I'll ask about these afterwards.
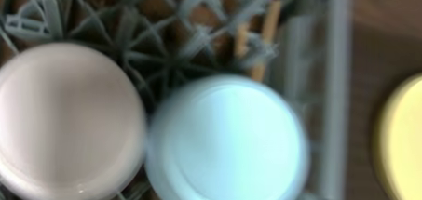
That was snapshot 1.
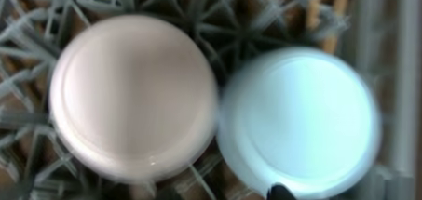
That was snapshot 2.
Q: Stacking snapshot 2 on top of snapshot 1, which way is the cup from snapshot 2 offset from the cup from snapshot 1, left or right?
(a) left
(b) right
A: b
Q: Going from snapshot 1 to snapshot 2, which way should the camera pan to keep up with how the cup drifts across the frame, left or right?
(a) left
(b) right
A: b
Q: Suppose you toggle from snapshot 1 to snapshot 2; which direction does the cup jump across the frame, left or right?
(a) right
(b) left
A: a
